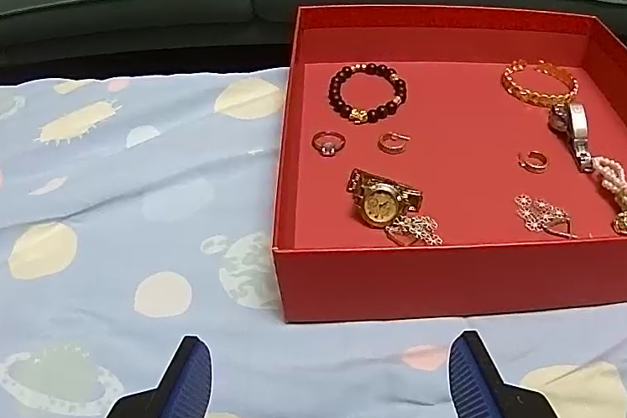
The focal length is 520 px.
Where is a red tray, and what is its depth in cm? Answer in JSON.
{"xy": [340, 269], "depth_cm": 20.0}
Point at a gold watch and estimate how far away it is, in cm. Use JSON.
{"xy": [378, 197], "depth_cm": 26.3}
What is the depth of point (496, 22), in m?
0.365
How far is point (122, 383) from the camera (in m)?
0.207
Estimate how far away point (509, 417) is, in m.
0.082
